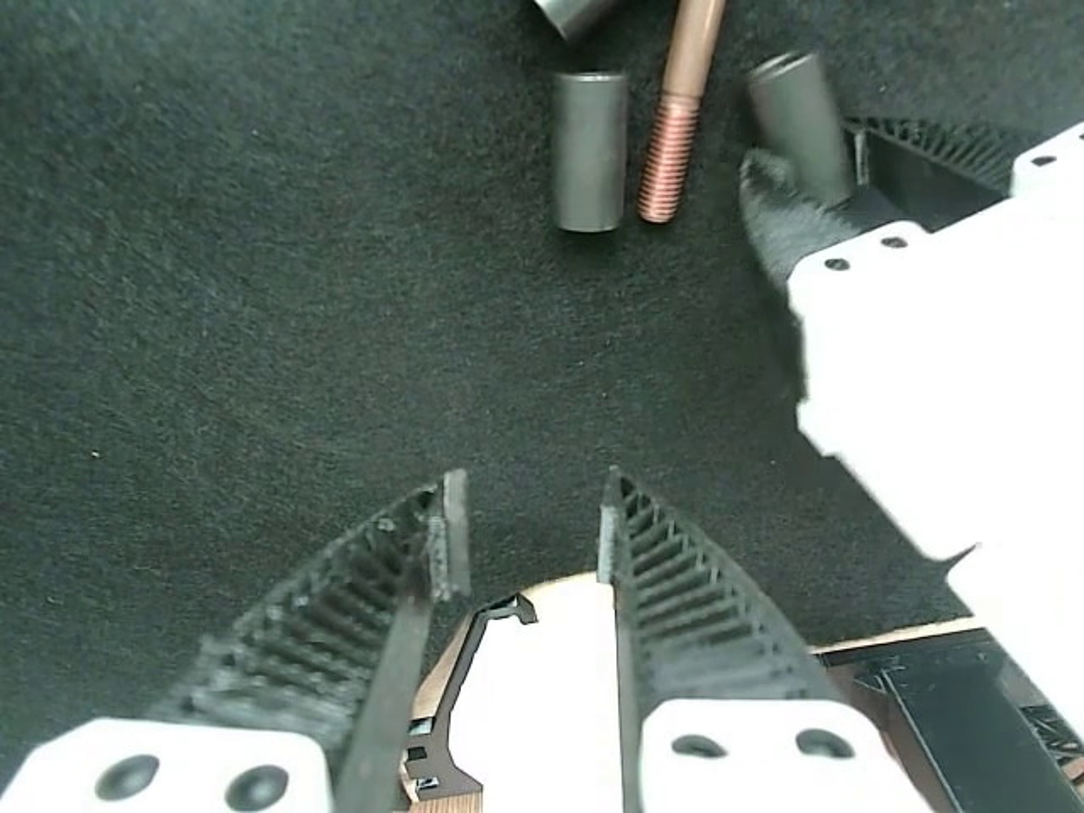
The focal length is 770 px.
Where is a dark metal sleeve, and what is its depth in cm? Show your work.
Position in the image: (588, 100)
Endpoints: (587, 231), (591, 74)
Apparent size = √((591 - 587)² + (231 - 74)²) = 157 px
True size ≈ 3.4 cm
Distance = focal length · true size / apparent size = 770 · 3.4 / 157 = 16.7 cm
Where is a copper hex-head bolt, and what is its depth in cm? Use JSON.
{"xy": [664, 193], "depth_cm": 18.3}
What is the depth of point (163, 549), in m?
0.238
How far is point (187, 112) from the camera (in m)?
0.179
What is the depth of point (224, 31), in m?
0.171
